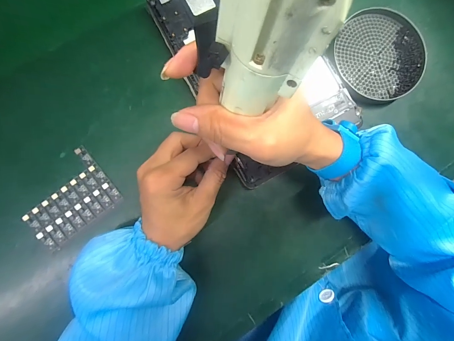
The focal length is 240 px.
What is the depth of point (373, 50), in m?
0.288
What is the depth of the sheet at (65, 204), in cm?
26.8
